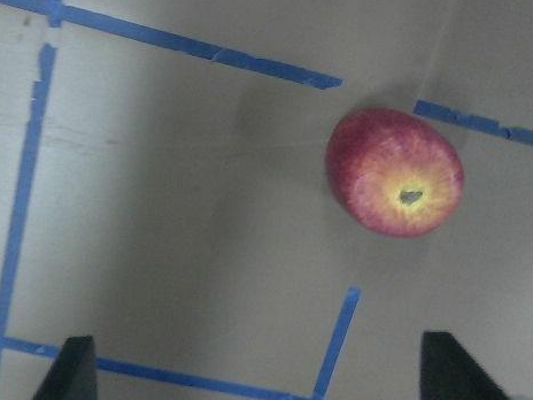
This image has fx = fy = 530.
how much do we shift the wrist sideways to center the fingers on the red apple
88 mm to the right
In the wrist camera, up or down from the end effector centerline, how far is the red apple?
30 mm up
